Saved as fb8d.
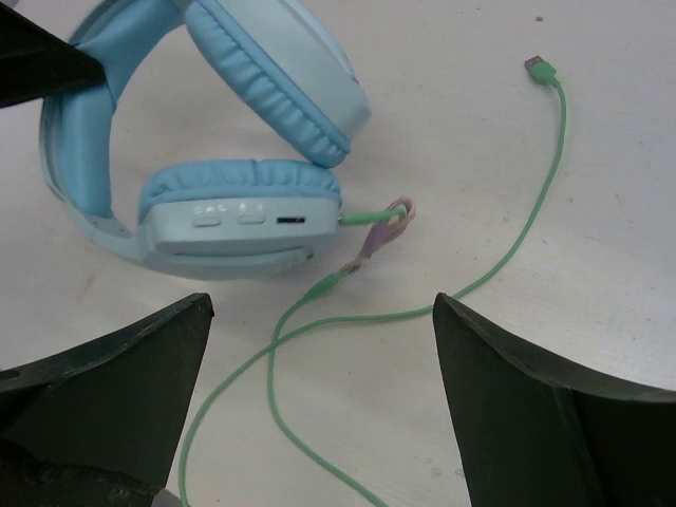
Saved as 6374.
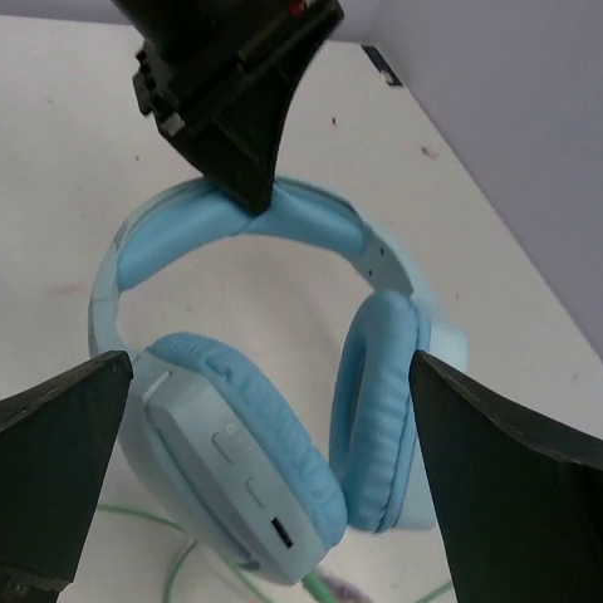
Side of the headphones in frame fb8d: left.
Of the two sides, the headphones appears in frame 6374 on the left.
